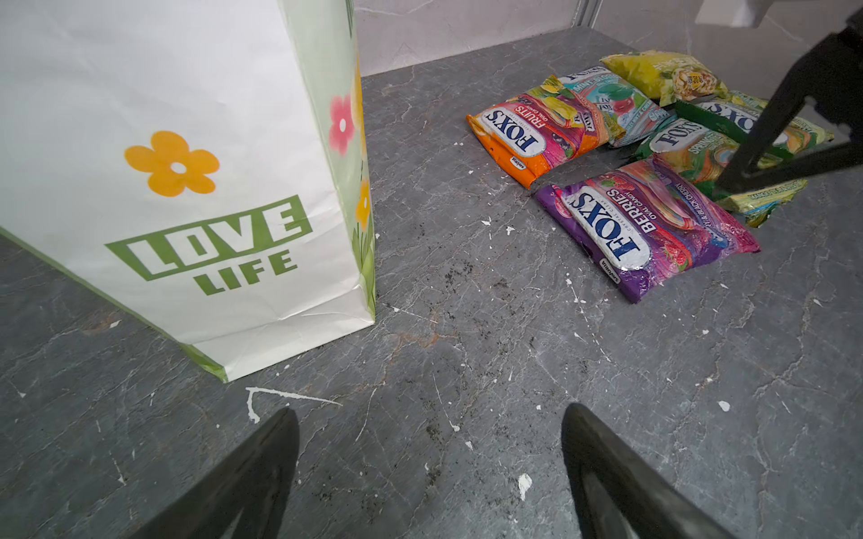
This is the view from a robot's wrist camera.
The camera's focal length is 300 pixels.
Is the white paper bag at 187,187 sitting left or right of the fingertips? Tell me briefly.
left
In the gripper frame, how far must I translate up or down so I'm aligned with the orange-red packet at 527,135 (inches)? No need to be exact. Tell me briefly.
2in up in the wrist view.
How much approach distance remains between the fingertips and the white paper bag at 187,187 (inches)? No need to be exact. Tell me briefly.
That'd be 2in.
